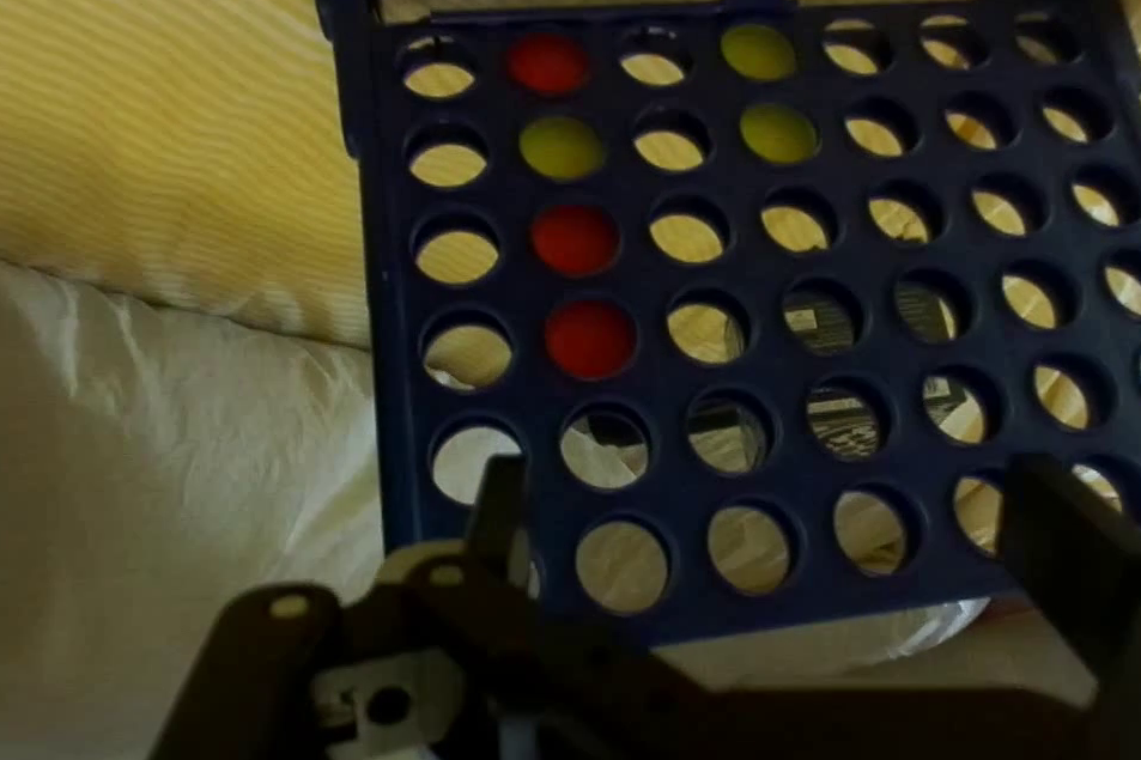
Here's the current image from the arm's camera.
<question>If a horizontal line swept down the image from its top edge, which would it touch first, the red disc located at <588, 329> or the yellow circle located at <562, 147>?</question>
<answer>the yellow circle</answer>
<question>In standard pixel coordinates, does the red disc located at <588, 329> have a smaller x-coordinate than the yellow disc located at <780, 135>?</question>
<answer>yes</answer>
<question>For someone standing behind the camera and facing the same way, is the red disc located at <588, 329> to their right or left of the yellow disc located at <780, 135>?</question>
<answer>left</answer>
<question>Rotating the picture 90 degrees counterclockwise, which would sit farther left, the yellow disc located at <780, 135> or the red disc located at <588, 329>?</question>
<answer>the yellow disc</answer>
